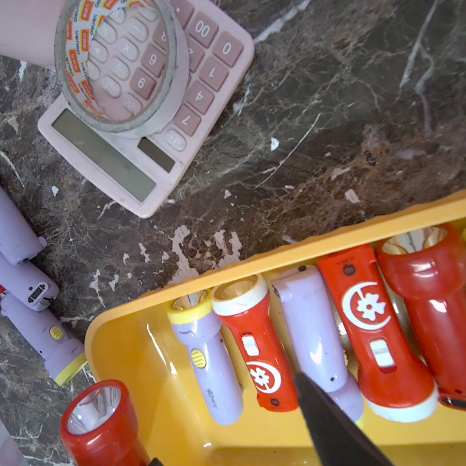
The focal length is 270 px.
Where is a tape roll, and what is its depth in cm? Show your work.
Position in the image: (83, 16)
Edge pixels: (56, 68), (188, 68)
Apparent size = 188 − 56 = 132 px
Physical size ≈ 8.4 cm
Depth = focal length × physical size / apparent size = 270 × 8.4 / 132 = 17.2 cm
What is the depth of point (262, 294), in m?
0.20
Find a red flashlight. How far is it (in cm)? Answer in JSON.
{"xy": [422, 259], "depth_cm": 15.5}
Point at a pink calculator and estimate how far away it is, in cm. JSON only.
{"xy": [137, 168], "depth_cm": 21.5}
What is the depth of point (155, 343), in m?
0.28
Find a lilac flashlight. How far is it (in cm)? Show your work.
Position in the image: (298, 286)
Edge pixels: (296, 356), (340, 340)
Apparent size = √((340 − 296)² + (356 − 340)²) = 47 px
Physical size ≈ 3.3 cm
Depth = focal length × physical size / apparent size = 270 × 3.3 / 47 = 19.0 cm
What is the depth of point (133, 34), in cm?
18.0
